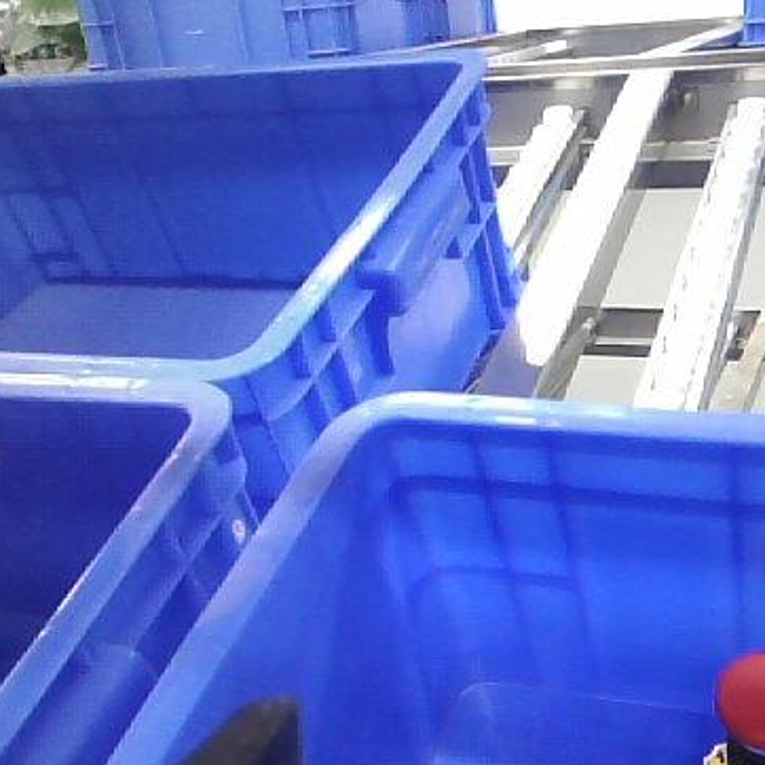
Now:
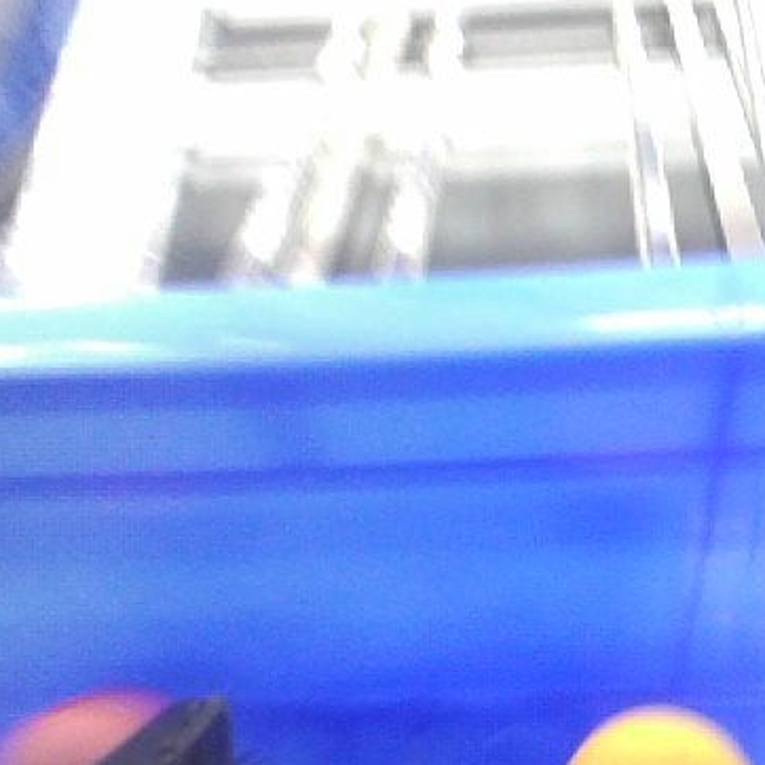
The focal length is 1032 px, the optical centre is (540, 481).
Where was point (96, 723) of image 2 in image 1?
out of view
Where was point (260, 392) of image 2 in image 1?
out of view
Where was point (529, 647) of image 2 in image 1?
out of view
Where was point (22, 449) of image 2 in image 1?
out of view
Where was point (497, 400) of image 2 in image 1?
out of view
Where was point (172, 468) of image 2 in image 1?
out of view
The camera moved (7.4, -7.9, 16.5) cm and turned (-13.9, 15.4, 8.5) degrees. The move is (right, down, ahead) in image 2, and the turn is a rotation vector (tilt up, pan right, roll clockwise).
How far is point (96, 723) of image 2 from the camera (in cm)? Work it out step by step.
Same point in image 1: out of view, so can't triangulate
Estimated depth ~ 20.4 cm
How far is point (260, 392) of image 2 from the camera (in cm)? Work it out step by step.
Same point in image 1: out of view, so can't triangulate
Estimated depth ~ 15.4 cm
